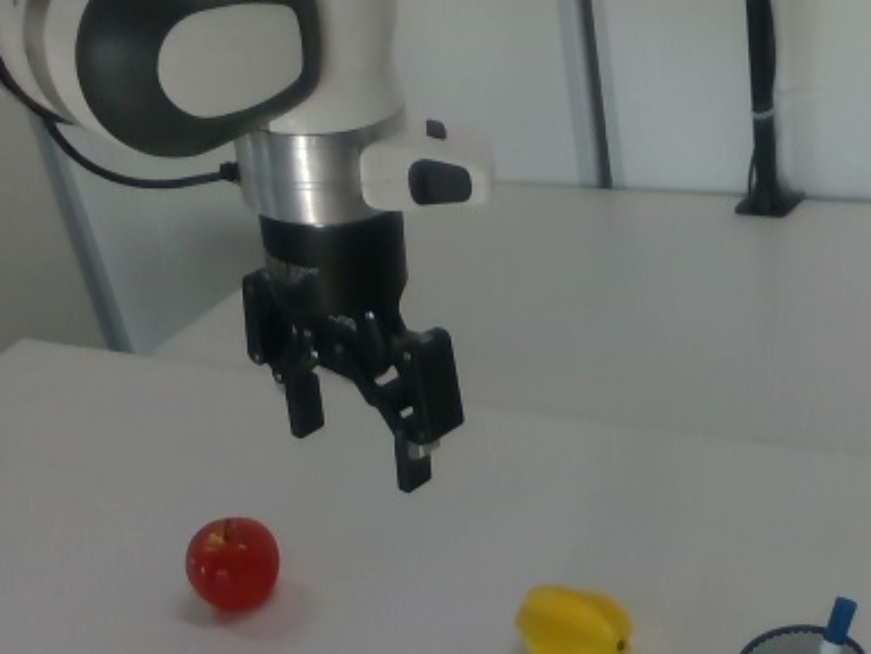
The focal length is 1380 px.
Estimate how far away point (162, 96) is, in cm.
58.1
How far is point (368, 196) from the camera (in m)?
0.690
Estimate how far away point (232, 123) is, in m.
0.611
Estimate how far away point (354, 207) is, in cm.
69.1
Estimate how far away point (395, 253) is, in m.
0.733
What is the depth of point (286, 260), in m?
0.717
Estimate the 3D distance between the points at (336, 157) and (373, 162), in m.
0.018
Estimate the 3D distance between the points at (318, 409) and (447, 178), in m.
0.207
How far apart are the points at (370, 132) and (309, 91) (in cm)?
3.9
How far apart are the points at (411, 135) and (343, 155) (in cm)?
3.9
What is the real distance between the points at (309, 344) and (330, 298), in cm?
5.6
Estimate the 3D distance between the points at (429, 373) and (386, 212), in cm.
8.8
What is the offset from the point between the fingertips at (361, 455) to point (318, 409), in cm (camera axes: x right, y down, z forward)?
-3.0, -2.8, 2.1
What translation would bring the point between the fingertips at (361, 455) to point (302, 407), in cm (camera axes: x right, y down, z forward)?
-3.7, -2.9, 0.9
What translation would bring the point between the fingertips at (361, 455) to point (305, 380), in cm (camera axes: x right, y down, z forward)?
-3.5, -4.5, 0.3
